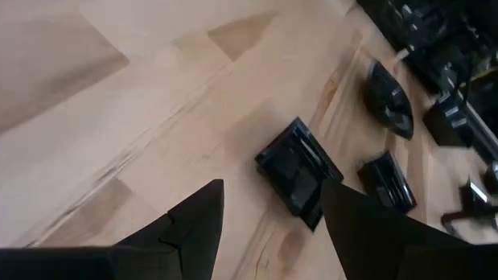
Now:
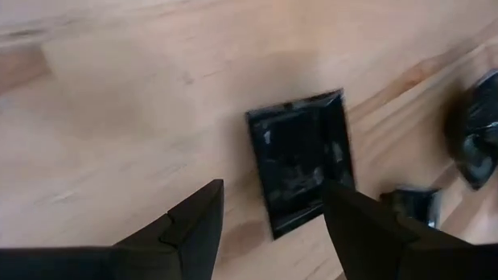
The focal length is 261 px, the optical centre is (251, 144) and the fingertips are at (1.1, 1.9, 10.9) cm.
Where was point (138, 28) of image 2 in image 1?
[166, 138]
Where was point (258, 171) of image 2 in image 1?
[278, 192]
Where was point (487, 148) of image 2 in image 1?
[399, 108]
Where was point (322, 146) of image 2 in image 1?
[306, 158]
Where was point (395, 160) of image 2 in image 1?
[353, 144]
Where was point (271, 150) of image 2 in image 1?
[279, 174]
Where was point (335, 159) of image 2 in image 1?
[319, 163]
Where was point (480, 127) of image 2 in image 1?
[388, 97]
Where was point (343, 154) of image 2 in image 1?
[320, 158]
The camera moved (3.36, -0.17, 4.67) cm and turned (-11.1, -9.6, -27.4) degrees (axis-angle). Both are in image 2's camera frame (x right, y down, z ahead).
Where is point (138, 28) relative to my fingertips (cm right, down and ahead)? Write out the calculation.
Same point in image 1: (166, 138)
Lens distortion: small
Without the rotation = (166, 138) rotated by (11.1, 9.6, 27.4) degrees = (233, 61)
Disparity in x = 233 − 138 = 95 px
Pixels from centre = 233 − 251 = -18 px
Depth = (focal length × move right − pixels from centre × move ahead) / disparity = (261 × 3.36 − (-18) × 4.67) / 95 = (876.96 − (-84.06)) / 95 = 961.02 / 95 = 10.1 cm
Right of the camera = (x − centre x) × depth / focal length = (138 − 251) × 10.1 / 261 = -4.4 cm
Down from the camera = (y − centre y) × depth / focal length = (28 − 144) × 10.1 / 261 = -4.5 cm
From the fingertips = (right, down, depth) − fingertips = (-4.4, -4.5, 10.1) − (1.1, 1.9, 10.9) = (-5.5, -6.4, -0.8) cm
Between the fingers? no
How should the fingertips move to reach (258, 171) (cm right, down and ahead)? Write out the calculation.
Same point in image 1: (278, 192)
Lens distortion: small
Without the rotation = (278, 192) rotated by (11.1, 9.6, 27.4) degrees = (307, 161)
Disparity in x = 307 − 258 = 49 px
Pixels from centre = 307 − 251 = 56 px
Depth = (focal length × move right − pixels from centre × move ahead) / disparity = (261 × 3.36 − 56 × 4.67) / 49 = (876.96 − 261.52) / 49 = 615.44 / 49 = 12.6 cm
Right of the camera = (x − centre x) × depth / focal length = (258 − 251) × 12.6 / 261 = 0.3 cm
Down from the camera = (y − centre y) × depth / focal length = (171 − 144) × 12.6 / 261 = 1.3 cm
From the fingertips = (right, down, depth) − fingertips = (0.3, 1.3, 12.6) − (1.1, 1.9, 10.9) = (-0.8, -0.6, 1.7) cm
Between the fingers? no
